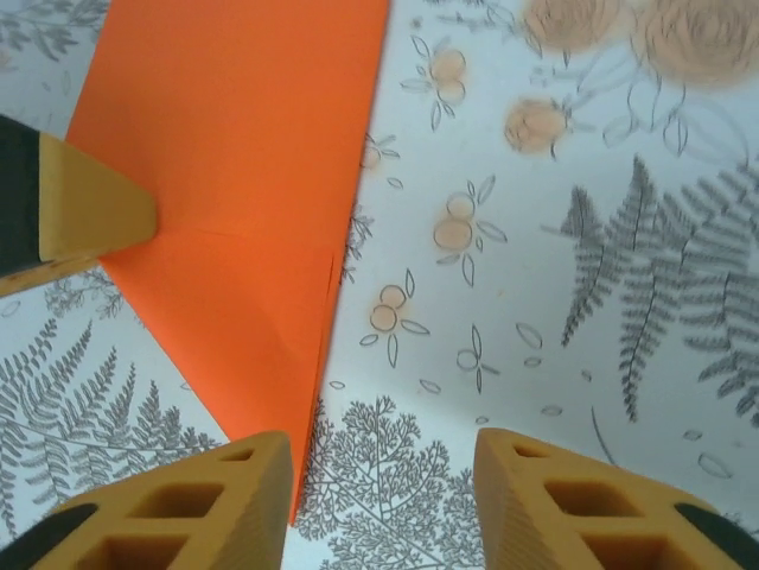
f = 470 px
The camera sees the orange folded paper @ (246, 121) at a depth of 7 inches.
